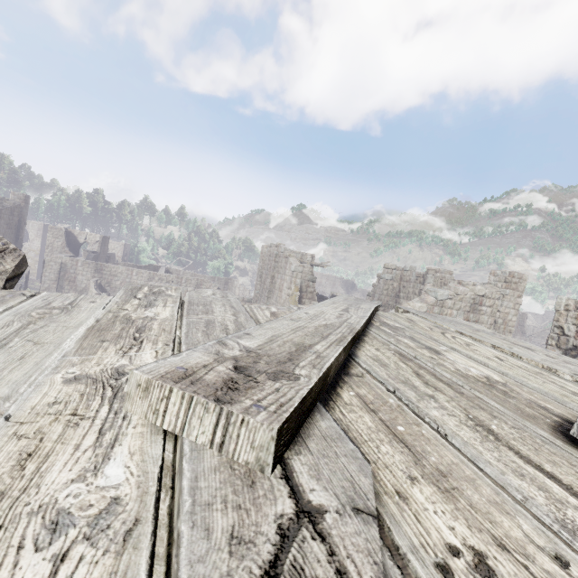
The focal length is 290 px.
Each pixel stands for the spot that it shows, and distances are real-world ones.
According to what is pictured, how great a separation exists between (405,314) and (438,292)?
12384 millimetres

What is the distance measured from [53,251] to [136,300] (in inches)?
1905

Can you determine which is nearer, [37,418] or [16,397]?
[37,418]

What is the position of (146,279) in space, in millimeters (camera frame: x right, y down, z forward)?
(-15481, -1032, 31453)

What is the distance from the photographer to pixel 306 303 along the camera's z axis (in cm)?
2262

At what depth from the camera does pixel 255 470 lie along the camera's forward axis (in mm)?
797

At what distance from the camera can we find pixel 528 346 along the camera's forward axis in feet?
9.86

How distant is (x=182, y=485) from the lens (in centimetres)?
71

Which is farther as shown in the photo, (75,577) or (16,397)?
(16,397)

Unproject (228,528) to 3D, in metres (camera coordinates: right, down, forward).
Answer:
(-0.13, 0.51, 0.62)

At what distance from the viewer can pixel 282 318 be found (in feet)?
7.04

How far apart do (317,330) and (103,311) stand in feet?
5.62

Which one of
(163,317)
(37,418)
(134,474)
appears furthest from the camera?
(163,317)

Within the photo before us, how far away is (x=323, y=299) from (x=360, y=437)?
109 feet

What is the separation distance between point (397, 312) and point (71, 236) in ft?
179

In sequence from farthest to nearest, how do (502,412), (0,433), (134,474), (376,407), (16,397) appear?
1. (502,412)
2. (376,407)
3. (16,397)
4. (0,433)
5. (134,474)

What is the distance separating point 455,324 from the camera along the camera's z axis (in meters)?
3.58

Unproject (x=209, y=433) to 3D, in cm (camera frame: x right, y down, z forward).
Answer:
(-24, 43, 86)

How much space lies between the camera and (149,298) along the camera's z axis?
278 cm

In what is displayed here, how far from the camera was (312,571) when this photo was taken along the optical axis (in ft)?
1.85

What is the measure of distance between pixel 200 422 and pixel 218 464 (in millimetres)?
130

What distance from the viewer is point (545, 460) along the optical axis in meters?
1.30
